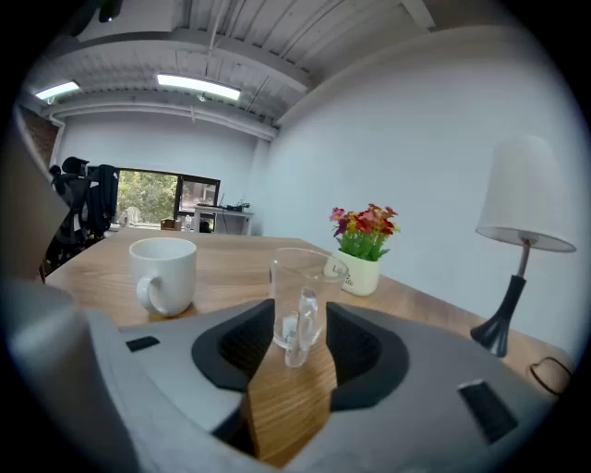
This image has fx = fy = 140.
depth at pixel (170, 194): 236 centimeters
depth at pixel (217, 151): 251 centimeters
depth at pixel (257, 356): 8 centimeters
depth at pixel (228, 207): 222 centimeters
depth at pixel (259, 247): 49 centimeters
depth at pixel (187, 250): 16 centimeters
